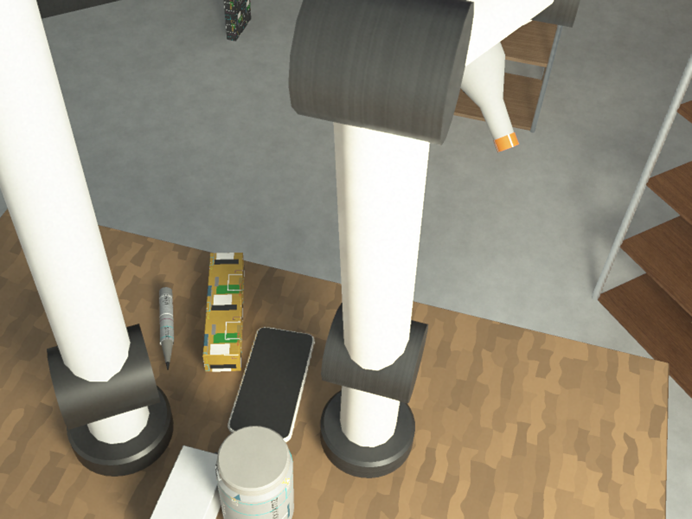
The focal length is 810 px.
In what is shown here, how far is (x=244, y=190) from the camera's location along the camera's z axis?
259.7 cm

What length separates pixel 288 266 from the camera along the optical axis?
7.828 feet

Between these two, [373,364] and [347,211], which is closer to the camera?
[347,211]

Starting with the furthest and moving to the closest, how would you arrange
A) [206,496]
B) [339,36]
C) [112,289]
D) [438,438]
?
[438,438], [206,496], [112,289], [339,36]

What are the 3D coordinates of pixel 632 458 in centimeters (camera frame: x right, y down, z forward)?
(34.4, 23.9, 97.2)

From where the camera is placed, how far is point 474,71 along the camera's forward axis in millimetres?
1041

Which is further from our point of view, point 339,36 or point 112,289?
point 112,289

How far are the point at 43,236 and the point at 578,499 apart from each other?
0.650 m

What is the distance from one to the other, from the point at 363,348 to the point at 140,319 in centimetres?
43.0

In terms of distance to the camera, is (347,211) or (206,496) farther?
(206,496)

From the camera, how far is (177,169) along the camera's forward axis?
2655 mm

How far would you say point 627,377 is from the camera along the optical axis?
1.050m

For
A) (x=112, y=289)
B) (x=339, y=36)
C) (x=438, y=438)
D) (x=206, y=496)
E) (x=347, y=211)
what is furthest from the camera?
(x=438, y=438)

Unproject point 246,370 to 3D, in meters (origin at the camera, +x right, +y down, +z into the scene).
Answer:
(-0.126, 0.141, 1.027)

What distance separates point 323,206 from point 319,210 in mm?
24

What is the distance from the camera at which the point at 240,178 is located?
8.643ft

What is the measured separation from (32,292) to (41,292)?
0.378 meters

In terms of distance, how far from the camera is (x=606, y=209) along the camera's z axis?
259.6 centimetres

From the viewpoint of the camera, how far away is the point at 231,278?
1.092 metres

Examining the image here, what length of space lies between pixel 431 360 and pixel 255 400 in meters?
0.234

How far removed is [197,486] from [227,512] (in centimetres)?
4.6

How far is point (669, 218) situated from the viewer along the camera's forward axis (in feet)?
8.463

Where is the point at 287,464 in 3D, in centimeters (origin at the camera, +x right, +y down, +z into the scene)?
(-5.9, 20.8, 81.9)
